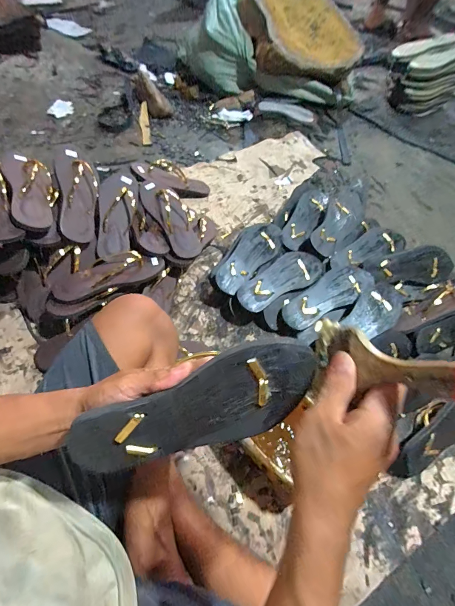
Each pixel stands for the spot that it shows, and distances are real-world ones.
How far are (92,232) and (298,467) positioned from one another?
2.087 ft

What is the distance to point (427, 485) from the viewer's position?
585mm

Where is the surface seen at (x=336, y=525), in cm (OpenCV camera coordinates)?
(7.5, 15.3, 22.1)

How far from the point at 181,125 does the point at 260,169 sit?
1.190 feet

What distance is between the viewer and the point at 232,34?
121.6 cm

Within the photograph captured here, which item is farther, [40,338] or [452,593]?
[40,338]

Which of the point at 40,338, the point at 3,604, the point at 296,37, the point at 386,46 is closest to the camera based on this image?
the point at 3,604

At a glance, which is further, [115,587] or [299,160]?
[299,160]

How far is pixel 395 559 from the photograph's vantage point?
1.747 feet

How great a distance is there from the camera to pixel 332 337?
1.039 ft

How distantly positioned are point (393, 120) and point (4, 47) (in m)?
1.779

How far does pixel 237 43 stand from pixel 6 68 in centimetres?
95.0

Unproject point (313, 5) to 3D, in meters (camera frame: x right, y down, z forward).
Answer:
(0.330, -1.140, 1.231)

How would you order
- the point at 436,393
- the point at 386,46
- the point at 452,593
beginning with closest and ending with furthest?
the point at 436,393 → the point at 452,593 → the point at 386,46

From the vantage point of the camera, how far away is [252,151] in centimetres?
110.3

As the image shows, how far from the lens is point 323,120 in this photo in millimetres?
1240

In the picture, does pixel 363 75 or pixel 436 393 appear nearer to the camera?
pixel 436 393

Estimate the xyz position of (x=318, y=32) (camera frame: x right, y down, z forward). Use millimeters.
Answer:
(361, -1071, 1269)

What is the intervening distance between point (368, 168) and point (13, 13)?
1730 millimetres

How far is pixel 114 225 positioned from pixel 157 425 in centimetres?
56.9

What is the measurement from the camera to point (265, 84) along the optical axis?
1207 mm

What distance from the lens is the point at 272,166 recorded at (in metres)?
1.068

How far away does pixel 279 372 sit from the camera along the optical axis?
0.303 m
